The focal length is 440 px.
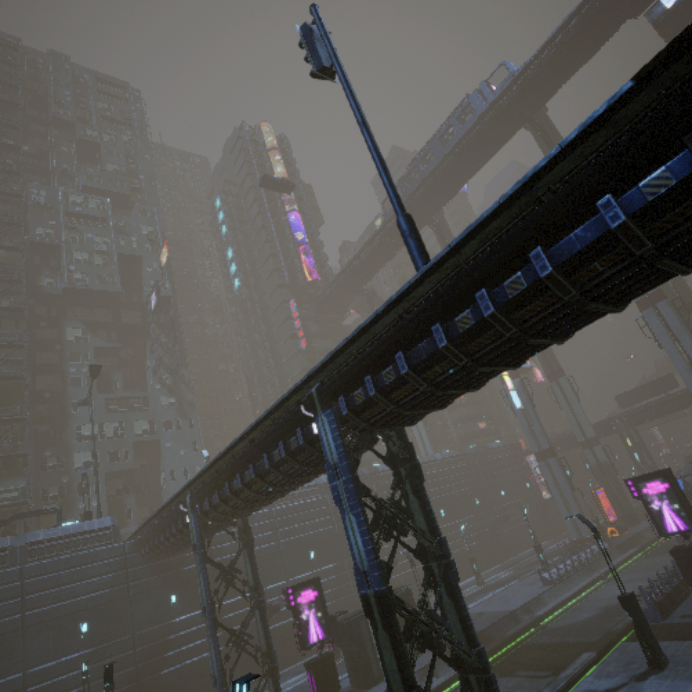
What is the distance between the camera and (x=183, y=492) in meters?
22.7

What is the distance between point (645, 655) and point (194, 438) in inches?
1859

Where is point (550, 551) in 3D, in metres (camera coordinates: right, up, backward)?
(22.78, -22.98, -48.39)

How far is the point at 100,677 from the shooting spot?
27.3m

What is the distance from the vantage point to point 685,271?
821 cm

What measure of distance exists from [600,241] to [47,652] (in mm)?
36326

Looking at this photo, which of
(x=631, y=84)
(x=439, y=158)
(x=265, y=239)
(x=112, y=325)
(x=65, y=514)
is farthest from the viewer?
(x=265, y=239)

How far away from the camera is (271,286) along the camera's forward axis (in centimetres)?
7180

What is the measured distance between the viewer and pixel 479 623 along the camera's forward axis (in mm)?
28954

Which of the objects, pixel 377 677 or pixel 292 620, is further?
pixel 292 620

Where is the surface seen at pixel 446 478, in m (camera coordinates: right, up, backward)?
(12.21, -16.10, -52.92)

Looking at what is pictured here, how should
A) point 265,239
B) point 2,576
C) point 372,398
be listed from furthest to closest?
point 265,239 → point 2,576 → point 372,398

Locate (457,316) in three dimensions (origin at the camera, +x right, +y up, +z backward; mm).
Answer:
(2453, 624, -9713)

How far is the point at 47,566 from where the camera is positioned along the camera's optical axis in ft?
93.9

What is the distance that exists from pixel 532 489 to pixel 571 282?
6167 centimetres

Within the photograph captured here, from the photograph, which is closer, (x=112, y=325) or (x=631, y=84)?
(x=631, y=84)

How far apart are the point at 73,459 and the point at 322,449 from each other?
42419 mm

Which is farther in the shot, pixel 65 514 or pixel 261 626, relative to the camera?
pixel 65 514

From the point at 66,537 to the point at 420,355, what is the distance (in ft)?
105

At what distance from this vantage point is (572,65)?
140 ft

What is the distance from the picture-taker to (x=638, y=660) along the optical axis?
1688 centimetres

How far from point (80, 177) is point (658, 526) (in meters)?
72.3

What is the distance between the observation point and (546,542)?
5679 cm
